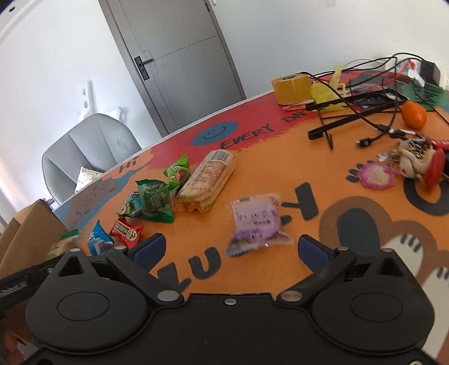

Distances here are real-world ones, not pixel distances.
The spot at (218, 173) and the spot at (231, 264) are 4.4 inches apart.
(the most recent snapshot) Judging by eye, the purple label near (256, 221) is 6.4 inches from the camera.
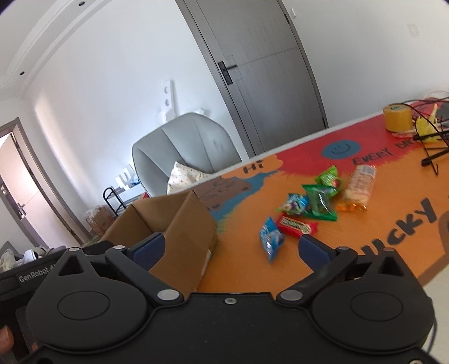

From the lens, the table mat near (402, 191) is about 9.6 inches away.
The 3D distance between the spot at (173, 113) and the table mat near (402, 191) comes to 72.1 inches.
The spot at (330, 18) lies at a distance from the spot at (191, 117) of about 42.3 inches.
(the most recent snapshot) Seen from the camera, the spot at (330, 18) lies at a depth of 34.1 inches.
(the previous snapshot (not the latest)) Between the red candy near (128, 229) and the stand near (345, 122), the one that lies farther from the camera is the stand.
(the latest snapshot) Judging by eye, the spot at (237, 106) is 72.0 inches from the camera.
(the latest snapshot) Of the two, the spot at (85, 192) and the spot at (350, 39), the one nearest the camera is the spot at (350, 39).
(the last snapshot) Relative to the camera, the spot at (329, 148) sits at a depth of 17.7 inches.
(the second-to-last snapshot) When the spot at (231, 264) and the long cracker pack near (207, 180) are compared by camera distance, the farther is the long cracker pack near (207, 180).
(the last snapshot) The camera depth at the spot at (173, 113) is 69.4 inches.
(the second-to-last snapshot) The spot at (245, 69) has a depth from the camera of 60.4 inches.
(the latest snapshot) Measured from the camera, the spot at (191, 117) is 38.7 inches away.
